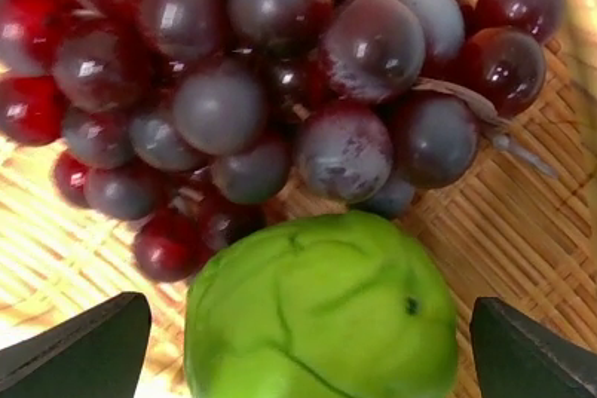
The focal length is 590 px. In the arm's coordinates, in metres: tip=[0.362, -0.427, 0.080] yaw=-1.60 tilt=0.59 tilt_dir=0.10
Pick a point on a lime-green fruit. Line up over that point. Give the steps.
Lime-green fruit: at (320, 342)
Going straight down, the gripper lands at: (306, 308)
Gap right in the picture ≈ 0.007 m
Gap up in the picture ≈ 0.004 m
Picture right, in the arm's axes = (cos(yaw), sin(yaw)) = (cos(-1.60), sin(-1.60)) = (-0.029, -1.000)
Picture up, in the arm's axes = (-sin(yaw), cos(yaw)) = (1.000, -0.029)
Move = gap right × picture right + gap up × picture up = 0.007 × (-0.029, -1.000) + 0.004 × (1.000, -0.029) = (0.004, -0.007) m
New position = tip + move = (0.362, -0.427) + (0.004, -0.007) = (0.366, -0.434) m
Distance to move = √(0.004² + (-0.007)²) = 0.008 m
Lined up already (within 0.02 m)? 0.008 < 0.02, so yes
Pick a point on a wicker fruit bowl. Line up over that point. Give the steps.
Wicker fruit bowl: at (551, 244)
Going straight down, the gripper lands at: (306, 308)
Gap right in the picture ≈ 0.067 m
Gap up in the picture ≈ 0.011 m
Picture right, in the arm's axes = (cos(yaw), sin(yaw)) = (cos(-1.60), sin(-1.60)) = (-0.029, -1.000)
Picture up, in the arm's axes = (-sin(yaw), cos(yaw)) = (1.000, -0.029)
Move = gap right × picture right + gap up × picture up = 0.067 × (-0.029, -1.000) + 0.011 × (1.000, -0.029) = (0.009, -0.067) m
New position = tip + move = (0.362, -0.427) + (0.009, -0.067) = (0.371, -0.494) m
Distance to move = √(0.009² + (-0.067)²) = 0.068 m
Lined up already (within 0.02 m)? 0.068 ≥ 0.02, so no
